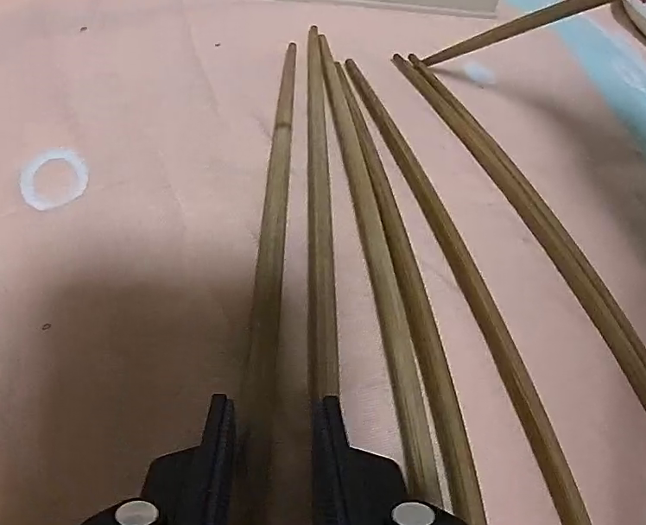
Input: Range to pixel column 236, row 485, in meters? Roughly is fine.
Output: 0.12 meters
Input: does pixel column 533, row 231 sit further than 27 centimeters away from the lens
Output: No
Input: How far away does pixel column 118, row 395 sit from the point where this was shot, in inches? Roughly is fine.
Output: 5 inches
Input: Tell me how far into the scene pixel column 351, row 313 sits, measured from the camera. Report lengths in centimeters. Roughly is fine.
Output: 16 centimeters
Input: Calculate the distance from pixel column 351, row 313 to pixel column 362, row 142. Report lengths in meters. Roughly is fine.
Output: 0.08 meters
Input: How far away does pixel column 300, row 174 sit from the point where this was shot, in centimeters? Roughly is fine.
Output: 19 centimeters
